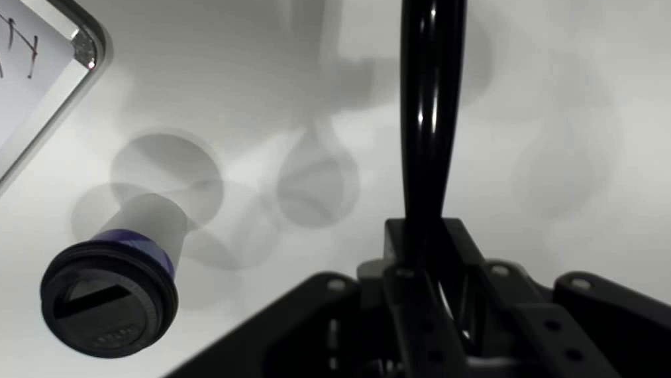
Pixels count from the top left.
<question>How far is the black spoon at (x=432, y=85) from where the picture was taken? Give it in m. Number only.</question>
<answer>0.145</answer>
<question>How far is the cup at (x=112, y=302) from where the picture was taken? Give it in m. Number only.</question>
<answer>0.281</answer>
<question>How far is the spot at (x=307, y=178) from where the picture was taken? Give it in m. Number only.</question>
<answer>0.367</answer>
<question>How far is the spot at (x=248, y=306) from where the picture was taken? Give it in m. Number only.</question>
<answer>0.422</answer>
<question>How far is the spot at (x=18, y=27) from where the picture was taken? Give it in m. Number only.</question>
<answer>0.300</answer>
<question>How far is the spot at (x=43, y=373) from where the picture was taken? Give it in m. Number only.</question>
<answer>0.446</answer>
<question>What depth does the camera see the spot at (x=366, y=363) at? Give it in m. Number only.</question>
<answer>0.125</answer>
